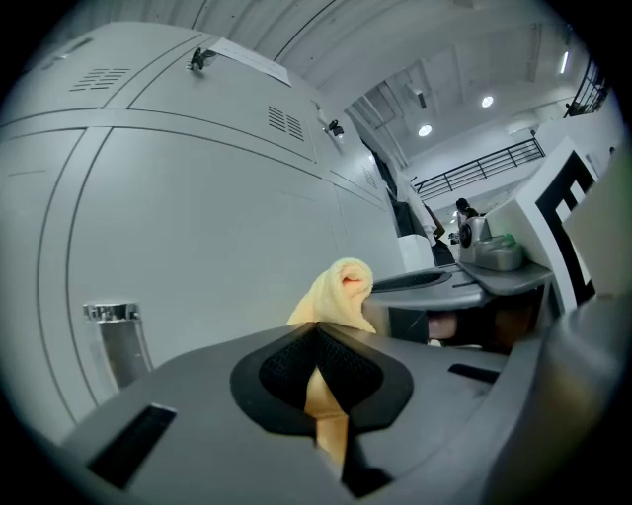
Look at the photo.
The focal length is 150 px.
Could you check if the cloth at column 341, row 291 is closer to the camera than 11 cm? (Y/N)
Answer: Y
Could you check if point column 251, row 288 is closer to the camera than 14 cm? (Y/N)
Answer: Y
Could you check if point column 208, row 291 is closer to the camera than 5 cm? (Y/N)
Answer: N
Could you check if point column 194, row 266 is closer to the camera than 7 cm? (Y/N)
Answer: N
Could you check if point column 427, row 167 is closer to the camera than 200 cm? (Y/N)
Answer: N
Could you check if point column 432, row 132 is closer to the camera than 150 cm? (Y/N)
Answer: N
